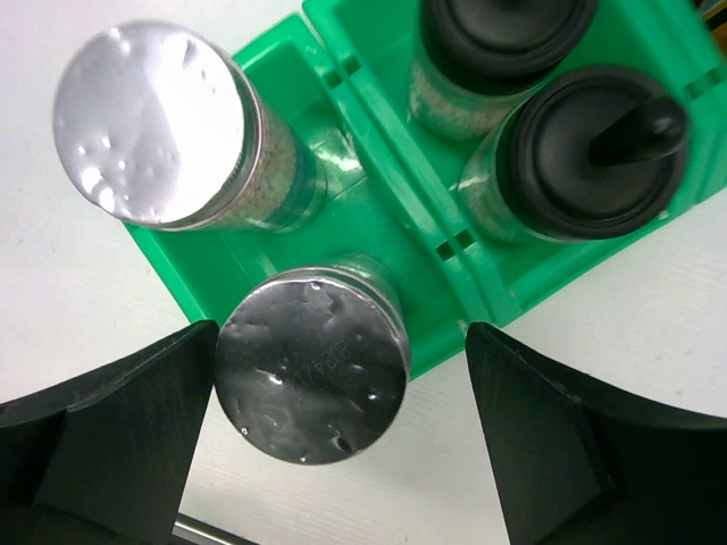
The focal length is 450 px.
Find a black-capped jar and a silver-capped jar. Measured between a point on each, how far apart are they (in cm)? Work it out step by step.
Black-capped jar: at (586, 164), depth: about 15.3 cm
Silver-capped jar: at (170, 142), depth: about 12.3 cm
Difference in the image plane: about 13.2 cm
Depth difference = 15.3 - 12.3 = 3.0 cm
Total distance = sqrt(difference in the image plane^2 + depth difference^2) = sqrt(13.2^2 + 3.0^2) = 13.5 cm
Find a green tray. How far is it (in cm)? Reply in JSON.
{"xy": [375, 215], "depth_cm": 26.8}
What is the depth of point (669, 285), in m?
0.26
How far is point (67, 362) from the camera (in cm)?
28.9
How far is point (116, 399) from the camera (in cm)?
8.9
